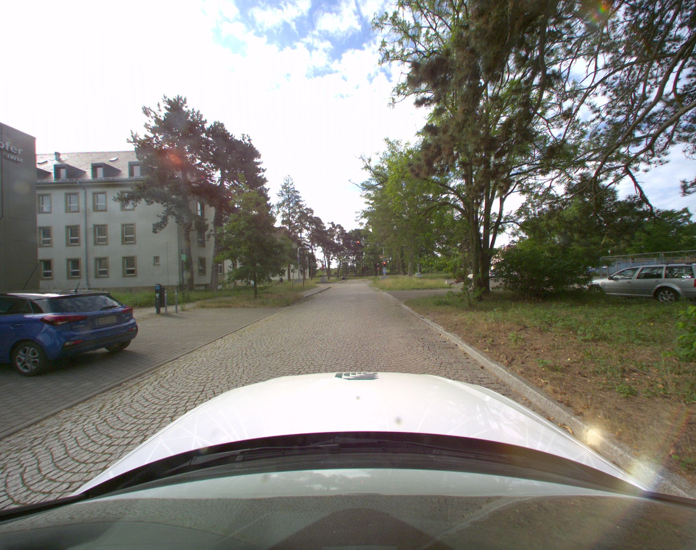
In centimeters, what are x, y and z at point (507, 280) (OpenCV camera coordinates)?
(638, 30, 1079)

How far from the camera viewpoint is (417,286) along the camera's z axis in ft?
79.7

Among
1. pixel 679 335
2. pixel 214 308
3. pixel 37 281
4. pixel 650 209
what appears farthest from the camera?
pixel 37 281

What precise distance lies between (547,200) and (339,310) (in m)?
8.63

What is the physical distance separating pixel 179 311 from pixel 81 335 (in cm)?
872

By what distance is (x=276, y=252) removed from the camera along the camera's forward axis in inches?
672

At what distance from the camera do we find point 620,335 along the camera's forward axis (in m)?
4.26

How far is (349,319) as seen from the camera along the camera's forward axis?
885cm

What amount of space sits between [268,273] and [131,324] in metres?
10.3

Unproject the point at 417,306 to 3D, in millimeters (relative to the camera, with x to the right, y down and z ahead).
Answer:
(2622, 1329, 10501)

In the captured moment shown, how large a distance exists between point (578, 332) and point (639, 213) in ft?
23.4

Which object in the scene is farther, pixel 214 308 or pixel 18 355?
pixel 214 308

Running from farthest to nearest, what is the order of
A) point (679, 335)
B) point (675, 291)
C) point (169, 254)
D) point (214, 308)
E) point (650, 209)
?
point (169, 254) → point (214, 308) → point (675, 291) → point (650, 209) → point (679, 335)

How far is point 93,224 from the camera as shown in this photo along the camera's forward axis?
2752 centimetres

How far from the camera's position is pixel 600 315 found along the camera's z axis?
19.7 feet

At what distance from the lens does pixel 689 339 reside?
2.94 m

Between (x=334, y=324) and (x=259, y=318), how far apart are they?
4.08m

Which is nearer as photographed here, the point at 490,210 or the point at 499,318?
the point at 499,318

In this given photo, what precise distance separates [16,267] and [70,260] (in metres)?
17.6

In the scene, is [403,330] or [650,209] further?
[650,209]

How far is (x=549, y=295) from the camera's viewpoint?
1060 cm

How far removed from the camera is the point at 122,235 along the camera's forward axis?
2758 centimetres

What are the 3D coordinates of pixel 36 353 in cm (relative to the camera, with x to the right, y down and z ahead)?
(-569, 142, 469)
